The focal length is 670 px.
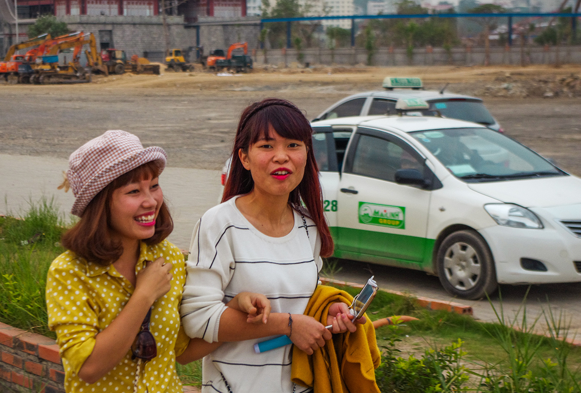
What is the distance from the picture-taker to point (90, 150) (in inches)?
78.4

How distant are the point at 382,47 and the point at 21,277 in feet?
204

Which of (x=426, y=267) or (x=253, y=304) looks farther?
(x=426, y=267)

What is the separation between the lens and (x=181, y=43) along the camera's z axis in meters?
74.9

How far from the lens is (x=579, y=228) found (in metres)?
5.56

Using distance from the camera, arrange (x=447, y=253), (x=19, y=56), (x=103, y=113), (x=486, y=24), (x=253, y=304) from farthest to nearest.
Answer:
(x=486, y=24)
(x=19, y=56)
(x=103, y=113)
(x=447, y=253)
(x=253, y=304)

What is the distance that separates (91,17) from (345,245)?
68.0 meters

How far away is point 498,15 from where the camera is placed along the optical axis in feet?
213

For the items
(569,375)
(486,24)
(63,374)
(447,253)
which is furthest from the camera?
(486,24)

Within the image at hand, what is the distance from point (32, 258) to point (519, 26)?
65.8 meters

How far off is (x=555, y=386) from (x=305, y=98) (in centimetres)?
3052

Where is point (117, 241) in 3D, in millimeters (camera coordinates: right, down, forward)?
(-517, 136, 2008)

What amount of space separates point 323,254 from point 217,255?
42 centimetres

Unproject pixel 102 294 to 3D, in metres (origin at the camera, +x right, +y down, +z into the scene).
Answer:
(-0.54, 0.28, 1.93)

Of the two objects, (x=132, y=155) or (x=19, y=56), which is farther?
(x=19, y=56)

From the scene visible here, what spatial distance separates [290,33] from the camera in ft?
235

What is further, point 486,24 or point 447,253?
point 486,24

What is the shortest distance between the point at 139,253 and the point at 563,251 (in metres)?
4.31

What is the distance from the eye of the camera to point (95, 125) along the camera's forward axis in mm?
23516

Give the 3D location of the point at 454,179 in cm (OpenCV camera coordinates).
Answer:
(147, -15, 603)

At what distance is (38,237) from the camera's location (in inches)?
235

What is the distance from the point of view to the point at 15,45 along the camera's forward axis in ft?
145

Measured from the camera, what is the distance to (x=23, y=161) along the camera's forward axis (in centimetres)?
1462
